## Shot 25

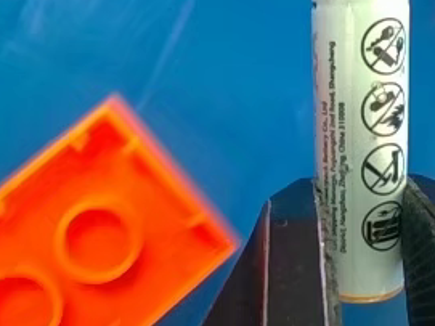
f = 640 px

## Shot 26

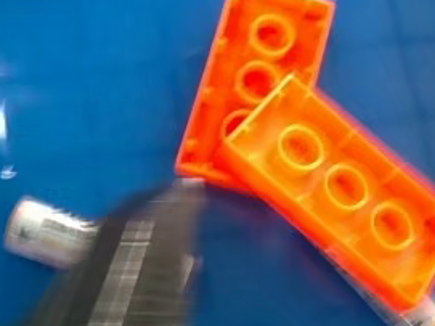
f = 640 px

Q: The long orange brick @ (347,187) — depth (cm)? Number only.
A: 15.1
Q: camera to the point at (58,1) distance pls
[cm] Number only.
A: 17.9
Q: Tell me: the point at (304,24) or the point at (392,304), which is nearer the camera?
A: point at (392,304)
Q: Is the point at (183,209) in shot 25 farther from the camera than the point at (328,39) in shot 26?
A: No.
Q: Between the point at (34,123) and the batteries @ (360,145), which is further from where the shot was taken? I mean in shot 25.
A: point at (34,123)
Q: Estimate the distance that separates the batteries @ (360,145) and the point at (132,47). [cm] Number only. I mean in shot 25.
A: 5.4
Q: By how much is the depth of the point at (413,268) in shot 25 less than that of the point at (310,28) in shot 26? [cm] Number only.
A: 8.6
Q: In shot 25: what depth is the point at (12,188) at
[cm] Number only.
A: 10.4
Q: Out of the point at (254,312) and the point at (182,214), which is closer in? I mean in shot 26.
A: point at (182,214)
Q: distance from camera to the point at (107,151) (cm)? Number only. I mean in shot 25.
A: 11.0
